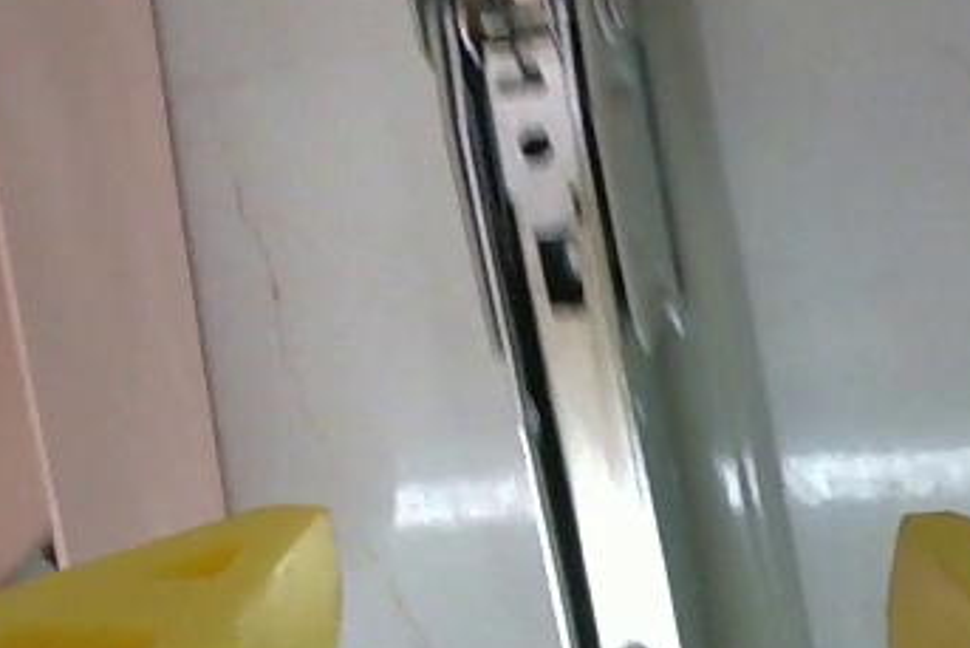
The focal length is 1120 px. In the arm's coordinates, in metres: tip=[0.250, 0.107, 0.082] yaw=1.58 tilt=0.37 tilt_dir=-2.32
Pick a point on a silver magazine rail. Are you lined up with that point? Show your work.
Silver magazine rail: at (550, 193)
Going straight down, the gripper lands at: (744, 306)
Gap right in the image ≈ -0.020 m
Gap up in the image ≈ 0.021 m
Image right, in the arm's axes = (cos(yaw), sin(yaw)) = (cos(1.58), sin(1.58)) = (-0.009, 1.000)
Image up, in the arm's axes = (-sin(yaw), cos(yaw)) = (-1.000, -0.009)
Move = gap right * image right + gap up * image up = -0.020 * (-0.009, 1.000) + 0.021 * (-1.000, -0.009) = (-0.021, -0.020) m
Target = tip + move = (0.250, 0.107) + (-0.021, -0.020) = (0.229, 0.087) m
Distance to move = sqrt((-0.021)^2 + (-0.020)^2) = 0.029 m
Lined up (within 0.02 m)? 0.029 >= 0.02, so no
